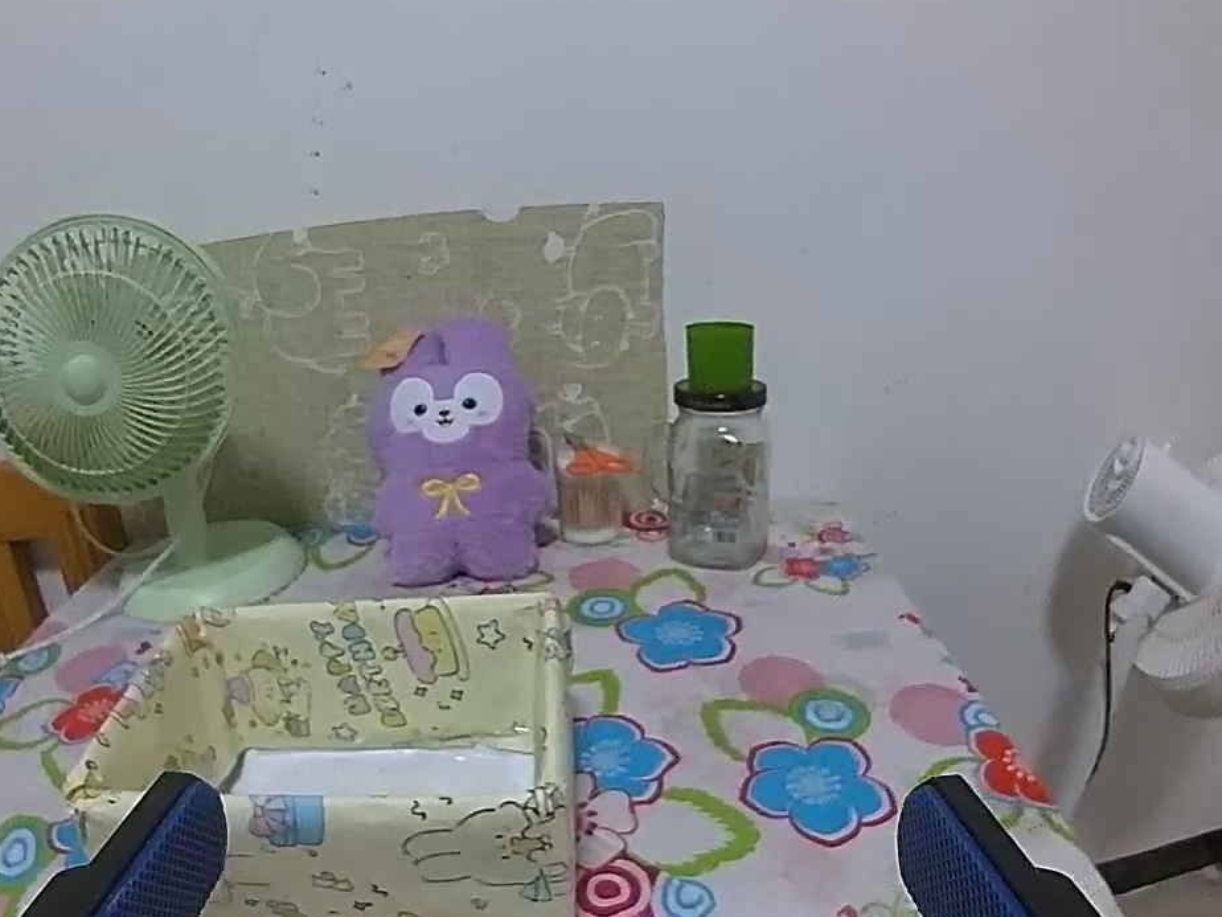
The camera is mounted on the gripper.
the purple plush toy measured width	12.4 cm
distant one of the purple plush toy, the pale yellow box	The purple plush toy
